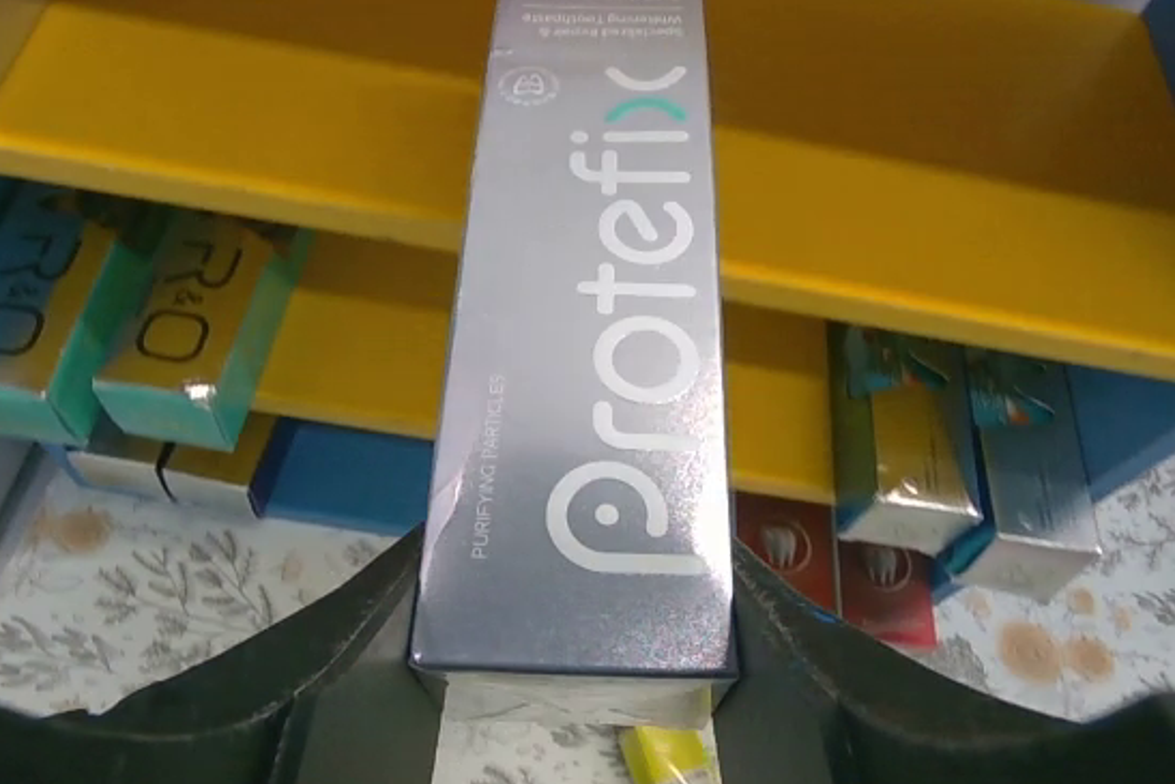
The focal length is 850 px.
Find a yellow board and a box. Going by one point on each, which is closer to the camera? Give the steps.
Yellow board: at (954, 160), depth ≈ 30.5 cm
Box: at (578, 568), depth ≈ 11.3 cm
Compare the depths: 11.3 < 30.5
Closer: box
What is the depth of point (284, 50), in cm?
28.9
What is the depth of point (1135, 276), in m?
0.289
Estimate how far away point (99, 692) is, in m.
0.439
